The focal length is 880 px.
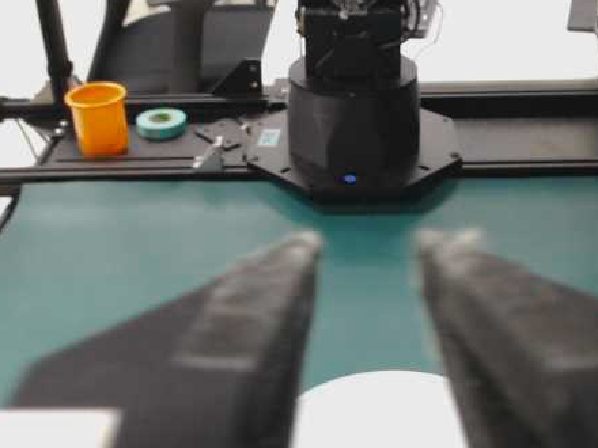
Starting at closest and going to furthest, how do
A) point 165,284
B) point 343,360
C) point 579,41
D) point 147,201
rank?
point 343,360 → point 165,284 → point 147,201 → point 579,41

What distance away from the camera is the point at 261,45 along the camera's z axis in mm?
1555

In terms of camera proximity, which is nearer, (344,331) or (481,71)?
(344,331)

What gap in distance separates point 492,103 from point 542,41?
0.246 m

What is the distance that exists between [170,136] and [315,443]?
491 mm

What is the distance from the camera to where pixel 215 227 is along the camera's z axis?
0.744 m

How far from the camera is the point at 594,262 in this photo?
2.228 ft

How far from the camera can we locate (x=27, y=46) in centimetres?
265.4

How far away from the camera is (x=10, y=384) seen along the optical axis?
1.917 feet

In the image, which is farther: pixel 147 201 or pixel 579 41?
pixel 579 41

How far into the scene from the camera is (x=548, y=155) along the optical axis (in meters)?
0.821

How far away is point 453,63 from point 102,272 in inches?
20.96

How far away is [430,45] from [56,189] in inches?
20.19

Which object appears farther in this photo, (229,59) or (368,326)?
(229,59)

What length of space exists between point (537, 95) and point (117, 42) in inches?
36.21

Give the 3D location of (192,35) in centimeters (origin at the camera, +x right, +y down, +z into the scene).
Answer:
(-16.0, -28.3, 133.5)

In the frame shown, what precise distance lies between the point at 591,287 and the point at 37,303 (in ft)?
1.351

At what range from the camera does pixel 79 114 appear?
841 millimetres

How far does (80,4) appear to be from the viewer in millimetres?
2662

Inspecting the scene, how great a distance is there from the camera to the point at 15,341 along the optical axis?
0.622 m

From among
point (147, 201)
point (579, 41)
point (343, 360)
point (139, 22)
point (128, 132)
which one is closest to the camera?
point (343, 360)

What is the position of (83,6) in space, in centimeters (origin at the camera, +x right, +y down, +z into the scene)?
(-63.8, -64.7, 263.9)

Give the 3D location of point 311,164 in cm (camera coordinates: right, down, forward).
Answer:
(1.1, -5.2, 77.6)
